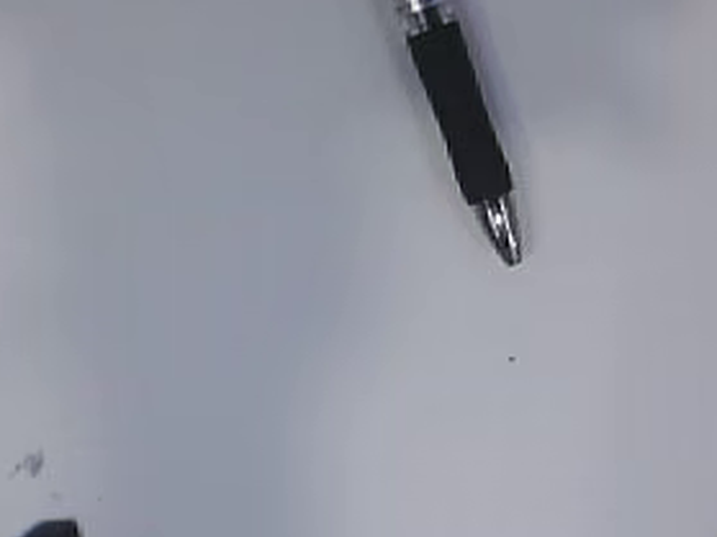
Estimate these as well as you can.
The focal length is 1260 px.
Q: What's the camera's distance to point [582, 461]?
A: 28.3 centimeters
Q: distance from point [134, 39] to point [582, 461]?
A: 13.6 centimeters
Q: distance camera point [134, 39]
A: 27.8 centimeters
Q: Tell me how far it is between point [682, 106] and point [209, 358].
A: 11.9 centimeters
Q: How far off is point [458, 91] from whoever took this picture?
A: 26.6 centimeters
Q: distance from point [430, 44] to point [186, 528]?
A: 12.2 centimeters
Q: depth of point [209, 358]
A: 28.5 centimeters
Q: depth from camera for point [186, 528]
A: 28.9 centimeters
